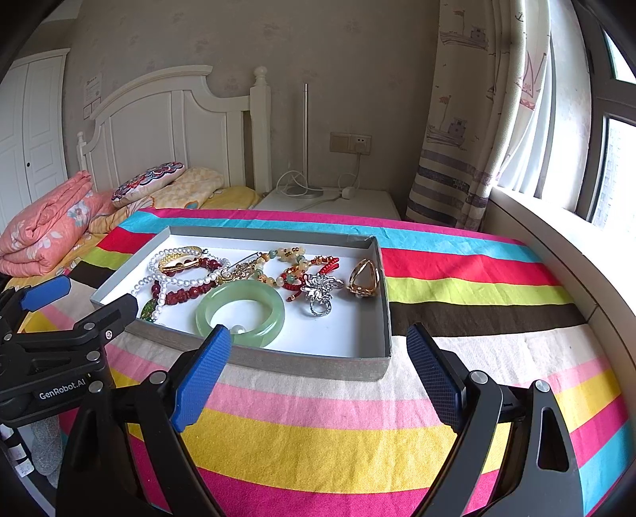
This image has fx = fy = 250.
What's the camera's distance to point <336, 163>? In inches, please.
39.6 in
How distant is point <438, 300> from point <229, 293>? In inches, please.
8.3 in
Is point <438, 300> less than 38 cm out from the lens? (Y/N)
Y
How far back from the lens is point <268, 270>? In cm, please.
27.3 cm
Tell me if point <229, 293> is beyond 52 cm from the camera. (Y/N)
N
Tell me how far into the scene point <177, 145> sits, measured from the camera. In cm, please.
97.3 cm
